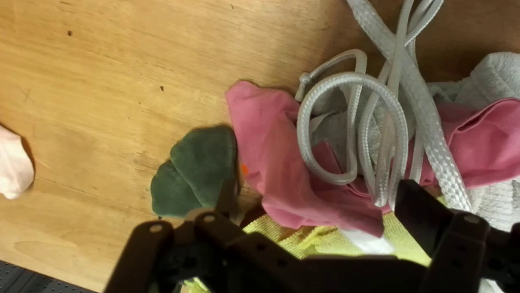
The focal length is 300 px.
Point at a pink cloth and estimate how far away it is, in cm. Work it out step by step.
Location: (17, 171)
Edges: (17, 135), (17, 197)
Size in the image = 197 - 135 = 62 px
Actual size ≈ 6.6 cm
Depth = focal length · actual size / size in the image = 300 · 6.6 / 62 = 31.9 cm
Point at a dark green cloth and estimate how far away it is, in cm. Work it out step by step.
Location: (190, 176)
Edges: (166, 216), (228, 126)
Size in the image = √((228 - 166)² + (216 - 126)²) = 109 px
Actual size ≈ 11.0 cm
Depth = focal length · actual size / size in the image = 300 · 11.0 / 109 = 30.3 cm
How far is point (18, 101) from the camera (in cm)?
30.0
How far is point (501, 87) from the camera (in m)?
0.202
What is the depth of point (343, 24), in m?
0.235
